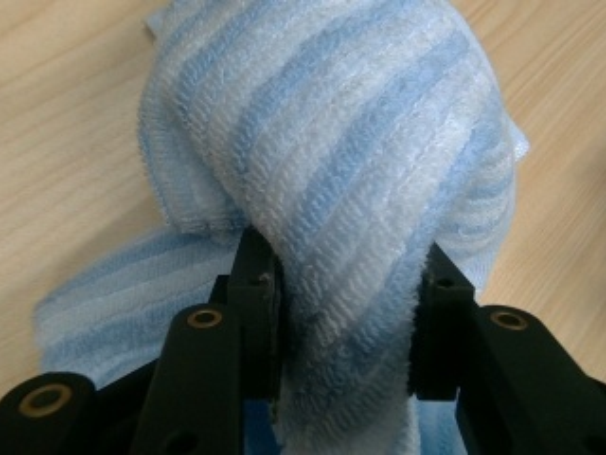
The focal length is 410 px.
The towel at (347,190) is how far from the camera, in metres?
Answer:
0.076 m, roughly.
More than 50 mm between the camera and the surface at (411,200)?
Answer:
Yep
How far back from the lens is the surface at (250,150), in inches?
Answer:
Looks like 3.1 in.
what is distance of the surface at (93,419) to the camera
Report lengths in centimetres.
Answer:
Depth: 5.5 cm.
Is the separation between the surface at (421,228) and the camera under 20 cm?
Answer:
Yep
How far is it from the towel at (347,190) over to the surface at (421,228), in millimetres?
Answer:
It comes to 15 mm.
